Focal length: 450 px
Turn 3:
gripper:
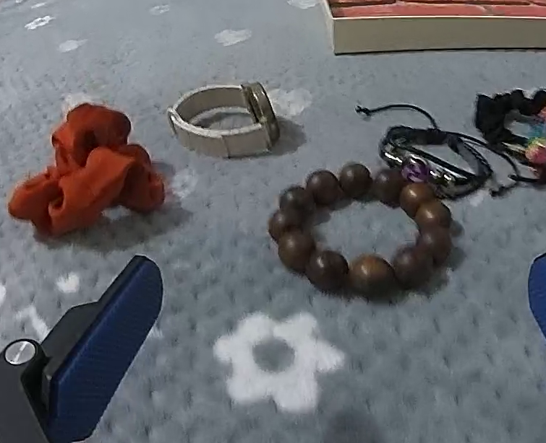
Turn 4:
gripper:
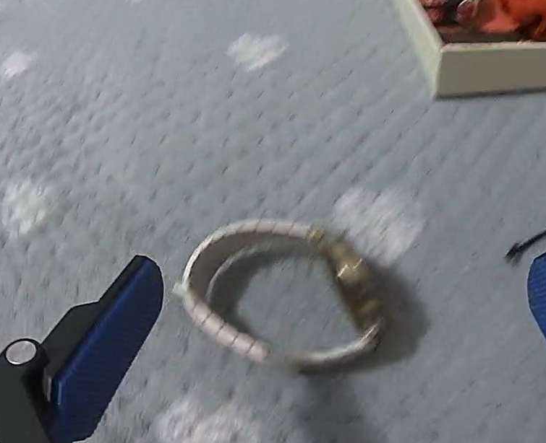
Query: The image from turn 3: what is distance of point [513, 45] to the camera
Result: 36.6 cm
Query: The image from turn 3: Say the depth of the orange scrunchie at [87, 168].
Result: 22.7 cm
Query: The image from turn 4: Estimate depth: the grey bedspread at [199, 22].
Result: 30.6 cm
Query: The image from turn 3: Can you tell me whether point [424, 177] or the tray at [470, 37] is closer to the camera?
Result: Point [424, 177]
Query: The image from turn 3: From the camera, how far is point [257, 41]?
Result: 42.2 cm
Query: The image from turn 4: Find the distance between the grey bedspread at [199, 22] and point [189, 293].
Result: 22.2 cm
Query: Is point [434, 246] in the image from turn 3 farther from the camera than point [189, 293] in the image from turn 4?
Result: Yes
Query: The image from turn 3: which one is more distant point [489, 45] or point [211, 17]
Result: Point [211, 17]
